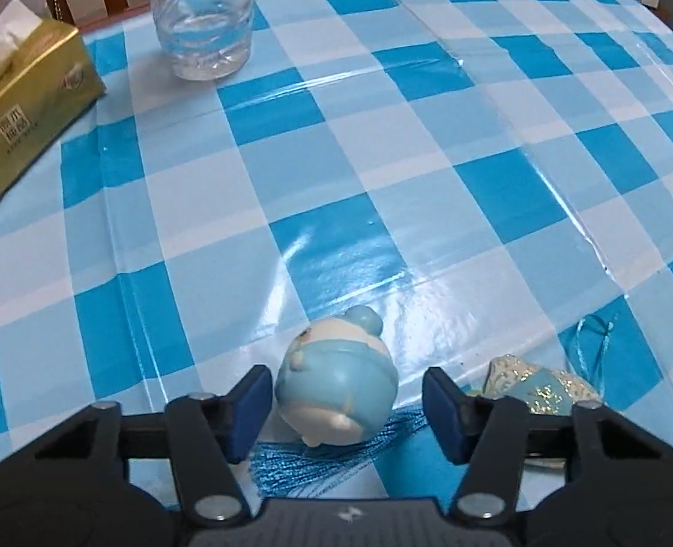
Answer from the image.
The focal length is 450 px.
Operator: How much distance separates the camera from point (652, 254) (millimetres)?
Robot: 238
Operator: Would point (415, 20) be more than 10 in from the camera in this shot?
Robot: yes
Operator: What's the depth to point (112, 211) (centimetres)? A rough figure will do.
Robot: 23
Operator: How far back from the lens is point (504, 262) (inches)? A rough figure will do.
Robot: 9
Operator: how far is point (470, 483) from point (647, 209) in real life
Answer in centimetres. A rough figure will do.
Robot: 28
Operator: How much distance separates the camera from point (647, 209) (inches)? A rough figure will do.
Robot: 10
